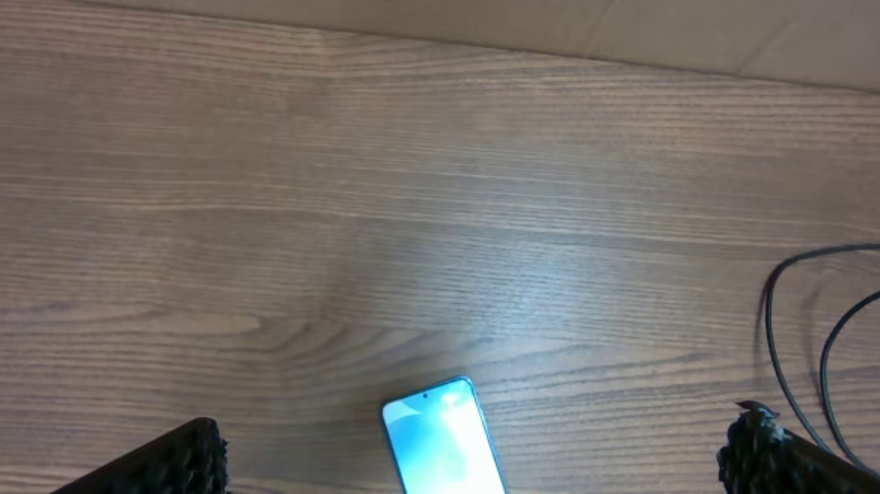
Query: Do we move right or left to line up with the phone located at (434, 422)? Return JSON.
Result: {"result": "left"}
Query: How far back from the lens is the phone? I need it in cm. Return JSON.
Result: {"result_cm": 38.5}
